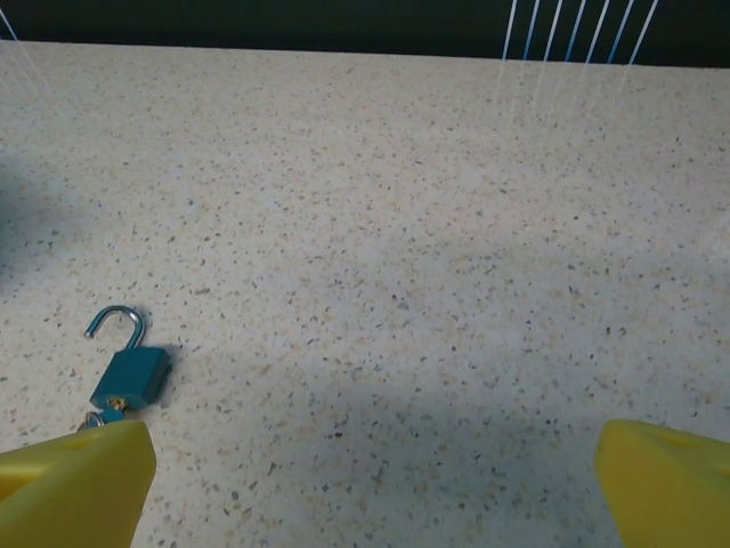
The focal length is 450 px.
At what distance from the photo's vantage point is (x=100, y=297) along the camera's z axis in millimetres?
225

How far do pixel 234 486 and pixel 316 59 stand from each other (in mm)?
358

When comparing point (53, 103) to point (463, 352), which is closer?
point (463, 352)

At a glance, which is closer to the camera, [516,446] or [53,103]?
[516,446]

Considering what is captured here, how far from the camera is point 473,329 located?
8.13 inches

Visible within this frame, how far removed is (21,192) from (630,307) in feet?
1.188

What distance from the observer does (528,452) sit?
0.169m

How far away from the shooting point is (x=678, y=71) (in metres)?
0.364

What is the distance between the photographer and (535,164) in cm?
28.7

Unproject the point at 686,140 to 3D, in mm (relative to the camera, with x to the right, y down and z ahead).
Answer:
(218, -94, 301)

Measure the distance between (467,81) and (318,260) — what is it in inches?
8.79

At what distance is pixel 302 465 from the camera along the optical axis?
0.554 feet

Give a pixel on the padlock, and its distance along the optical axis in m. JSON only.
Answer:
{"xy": [129, 375], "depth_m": 0.182}

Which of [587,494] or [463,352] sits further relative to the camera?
[463,352]

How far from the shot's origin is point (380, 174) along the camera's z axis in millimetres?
285

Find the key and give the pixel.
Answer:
[94,420]

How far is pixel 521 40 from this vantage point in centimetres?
39.6

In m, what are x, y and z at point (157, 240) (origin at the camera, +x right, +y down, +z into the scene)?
(-0.118, -0.022, 0.252)

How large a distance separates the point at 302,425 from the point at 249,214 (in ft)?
0.445
